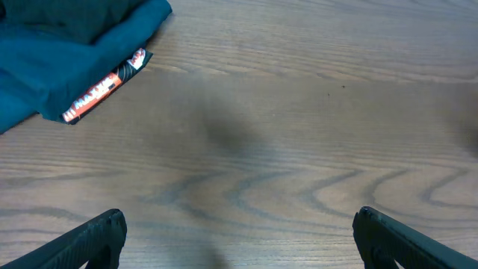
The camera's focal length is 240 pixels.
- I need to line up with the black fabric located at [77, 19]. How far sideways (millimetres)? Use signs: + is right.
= -209
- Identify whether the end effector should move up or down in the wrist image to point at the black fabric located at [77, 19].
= up
